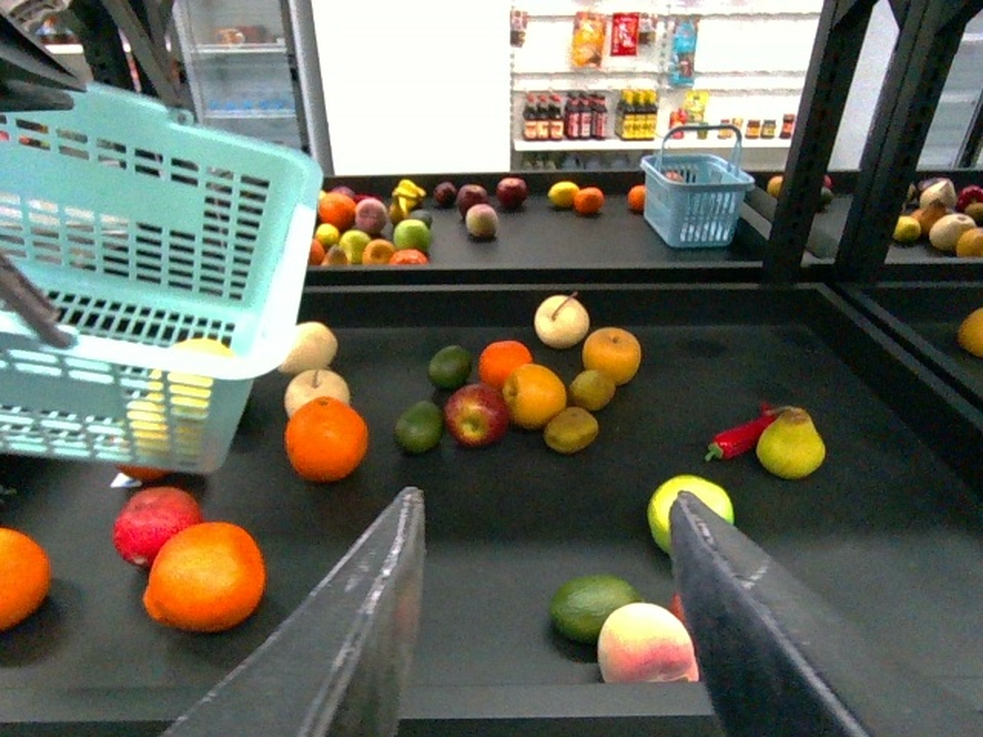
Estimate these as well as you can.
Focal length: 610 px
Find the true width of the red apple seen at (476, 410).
0.08 m
